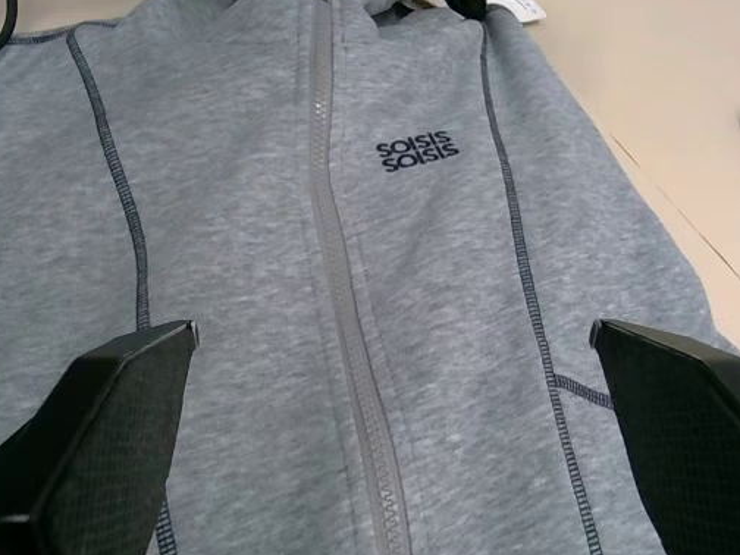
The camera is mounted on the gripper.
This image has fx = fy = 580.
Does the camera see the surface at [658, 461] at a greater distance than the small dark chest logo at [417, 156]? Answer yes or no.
No.
